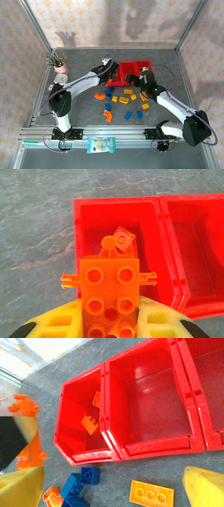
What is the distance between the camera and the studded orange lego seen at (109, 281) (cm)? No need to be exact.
about 7 cm
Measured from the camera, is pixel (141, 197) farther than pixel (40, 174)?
no
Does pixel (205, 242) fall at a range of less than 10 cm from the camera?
no
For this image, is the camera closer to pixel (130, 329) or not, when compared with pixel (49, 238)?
yes
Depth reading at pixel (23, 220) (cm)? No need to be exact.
about 25 cm
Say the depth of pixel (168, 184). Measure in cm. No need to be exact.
about 31 cm
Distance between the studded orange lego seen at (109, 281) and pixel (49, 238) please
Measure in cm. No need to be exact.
about 21 cm
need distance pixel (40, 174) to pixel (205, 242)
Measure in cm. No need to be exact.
about 35 cm
